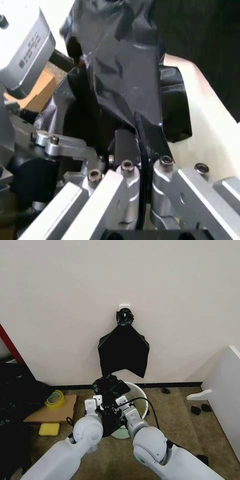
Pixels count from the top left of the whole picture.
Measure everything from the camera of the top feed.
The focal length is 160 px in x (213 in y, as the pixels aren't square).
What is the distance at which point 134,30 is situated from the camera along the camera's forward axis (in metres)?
0.158

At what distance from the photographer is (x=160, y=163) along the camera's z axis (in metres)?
0.091

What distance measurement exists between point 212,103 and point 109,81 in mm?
295

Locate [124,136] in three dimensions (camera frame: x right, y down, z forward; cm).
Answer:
(0.3, 0.9, 11.4)

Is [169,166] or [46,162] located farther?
[46,162]

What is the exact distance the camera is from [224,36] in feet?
0.962

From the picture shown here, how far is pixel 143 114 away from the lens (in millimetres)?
124

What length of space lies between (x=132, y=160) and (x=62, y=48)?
52.8cm

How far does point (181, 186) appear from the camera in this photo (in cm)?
7.7

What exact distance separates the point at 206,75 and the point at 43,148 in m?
0.347

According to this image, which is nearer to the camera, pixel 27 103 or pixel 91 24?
pixel 91 24

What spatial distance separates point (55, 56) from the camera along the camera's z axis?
0.564m

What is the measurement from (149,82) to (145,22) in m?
0.059

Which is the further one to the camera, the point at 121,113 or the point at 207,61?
the point at 207,61

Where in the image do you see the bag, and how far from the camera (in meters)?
(119, 75), 0.134 meters

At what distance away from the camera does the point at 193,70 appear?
37.6 cm

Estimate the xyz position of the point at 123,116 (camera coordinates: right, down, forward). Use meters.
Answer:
(0.002, -0.002, 0.123)

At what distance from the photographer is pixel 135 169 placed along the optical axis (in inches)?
3.65
